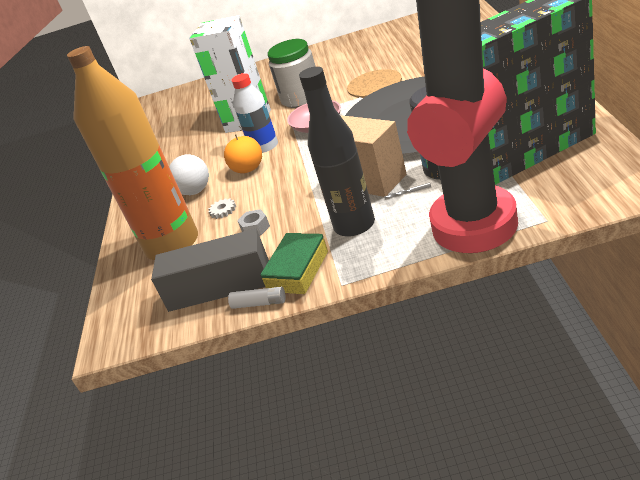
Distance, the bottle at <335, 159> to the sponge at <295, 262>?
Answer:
14.0cm
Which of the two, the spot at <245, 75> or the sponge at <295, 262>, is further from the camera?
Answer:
the spot at <245, 75>
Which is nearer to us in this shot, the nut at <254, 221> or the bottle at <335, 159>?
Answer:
the bottle
